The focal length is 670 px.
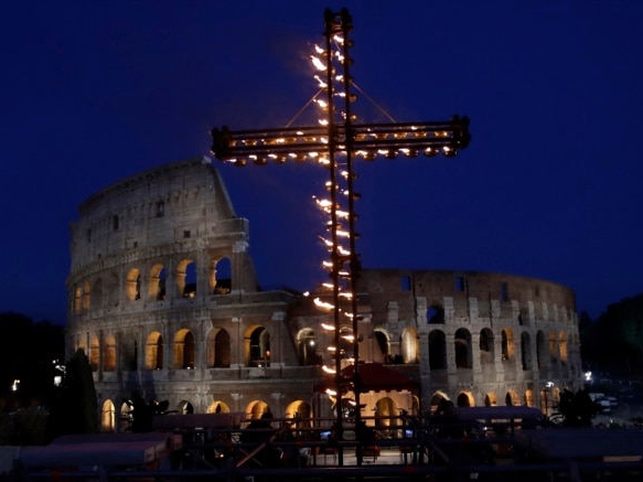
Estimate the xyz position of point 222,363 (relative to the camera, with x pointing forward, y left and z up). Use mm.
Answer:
(34510, 5121, -6318)

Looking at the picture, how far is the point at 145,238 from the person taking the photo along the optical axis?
110 feet

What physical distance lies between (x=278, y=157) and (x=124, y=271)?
79.2 ft

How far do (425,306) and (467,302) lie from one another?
8.49 ft

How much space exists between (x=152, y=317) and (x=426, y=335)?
13.3 metres

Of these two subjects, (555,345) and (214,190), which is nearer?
(214,190)

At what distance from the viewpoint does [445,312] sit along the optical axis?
104 ft

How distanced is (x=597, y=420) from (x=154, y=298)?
2785cm

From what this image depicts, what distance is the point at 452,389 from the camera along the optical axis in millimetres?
31014

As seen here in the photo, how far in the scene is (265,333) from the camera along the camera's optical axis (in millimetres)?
34593

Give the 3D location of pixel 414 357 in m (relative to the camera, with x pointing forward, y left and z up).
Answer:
(32.73, -4.56, -5.75)

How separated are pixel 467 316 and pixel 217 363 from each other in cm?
1292

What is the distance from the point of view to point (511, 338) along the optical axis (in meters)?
34.2

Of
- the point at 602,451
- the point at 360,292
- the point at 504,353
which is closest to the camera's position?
the point at 602,451

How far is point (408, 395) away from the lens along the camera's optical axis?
28528mm

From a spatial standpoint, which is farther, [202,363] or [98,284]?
[98,284]

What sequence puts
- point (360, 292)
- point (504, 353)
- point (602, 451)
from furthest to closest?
1. point (504, 353)
2. point (360, 292)
3. point (602, 451)

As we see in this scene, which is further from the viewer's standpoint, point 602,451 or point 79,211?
point 79,211

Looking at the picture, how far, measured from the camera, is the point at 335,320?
454 inches

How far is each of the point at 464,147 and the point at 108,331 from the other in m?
27.8

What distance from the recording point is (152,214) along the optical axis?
3329 centimetres

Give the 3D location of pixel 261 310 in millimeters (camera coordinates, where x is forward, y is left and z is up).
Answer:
(29822, 2657, -3102)

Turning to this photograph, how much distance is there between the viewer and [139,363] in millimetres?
33303
